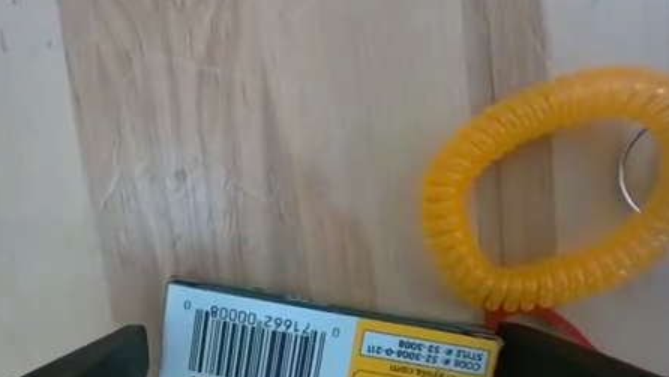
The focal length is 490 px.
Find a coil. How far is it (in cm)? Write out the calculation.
Position in the image: (636, 95)
Opposite edges: (541, 85), (608, 287)
Apparent size = sqrt((608 - 541)^2 + (287 - 85)^2) = 213 px
True size ≈ 3.9 cm
Distance from the camera = focal length * true size / apparent size = 490 * 3.9 / 213 = 9.0 cm
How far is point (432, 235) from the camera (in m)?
0.094
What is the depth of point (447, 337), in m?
0.093
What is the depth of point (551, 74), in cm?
9.2
